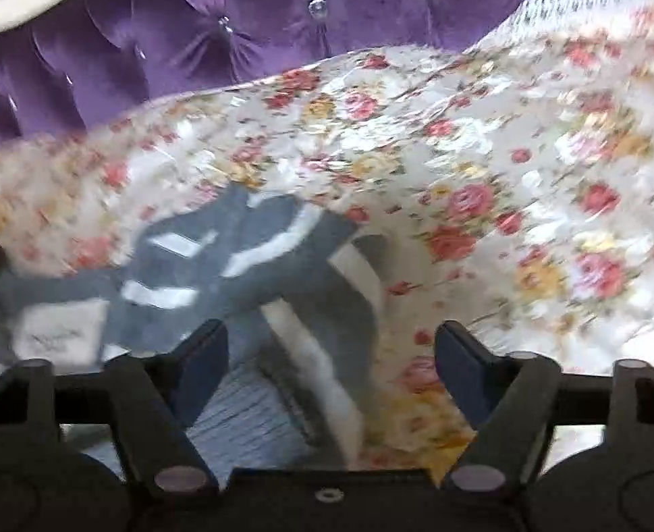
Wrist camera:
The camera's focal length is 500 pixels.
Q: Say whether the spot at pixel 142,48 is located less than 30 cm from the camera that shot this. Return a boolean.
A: false
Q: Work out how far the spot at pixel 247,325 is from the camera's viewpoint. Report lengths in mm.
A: 230 mm
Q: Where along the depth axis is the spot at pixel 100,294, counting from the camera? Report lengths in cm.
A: 27.7 cm
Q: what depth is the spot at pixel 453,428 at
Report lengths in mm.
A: 185 mm
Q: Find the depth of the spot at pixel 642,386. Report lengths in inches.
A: 3.1 in
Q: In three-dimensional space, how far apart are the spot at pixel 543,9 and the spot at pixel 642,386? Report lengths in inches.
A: 15.0 in
